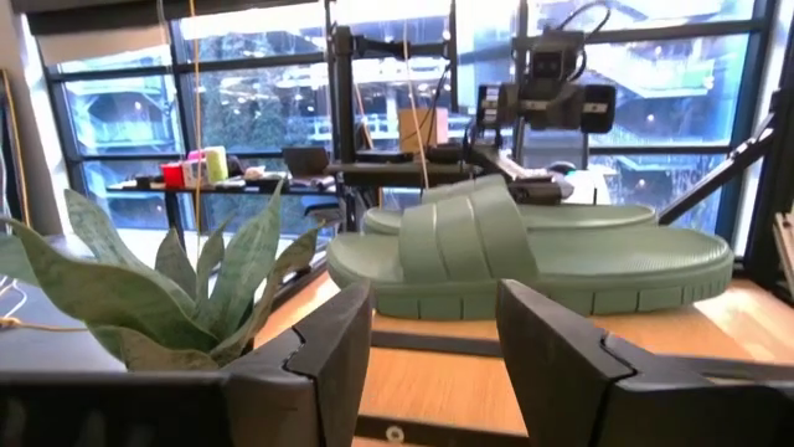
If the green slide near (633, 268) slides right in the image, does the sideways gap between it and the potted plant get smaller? no
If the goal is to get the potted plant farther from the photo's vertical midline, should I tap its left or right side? right
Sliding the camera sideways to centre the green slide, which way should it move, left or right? right
